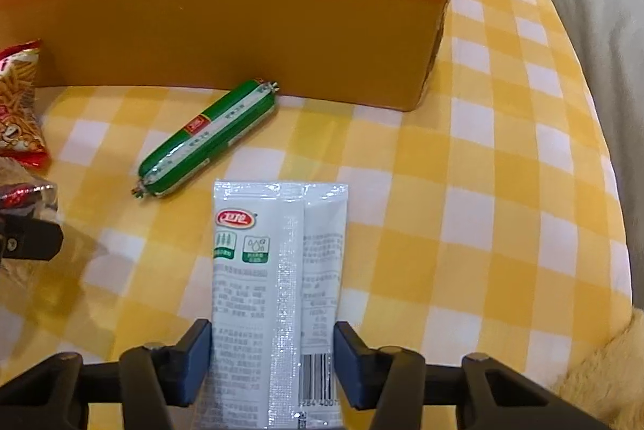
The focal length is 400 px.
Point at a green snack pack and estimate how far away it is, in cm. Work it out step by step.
Pixel: (212, 131)
Opposite edges: (190, 120), (218, 156)
Size in the image = √((218 - 190)² + (156 - 120)²) = 46 px
Physical size ≈ 2.4 cm
Distance = focal length × physical size / size in the image = 400 × 2.4 / 46 = 20.9 cm
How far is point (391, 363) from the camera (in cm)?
9.6
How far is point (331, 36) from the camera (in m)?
0.177
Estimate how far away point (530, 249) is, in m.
0.176
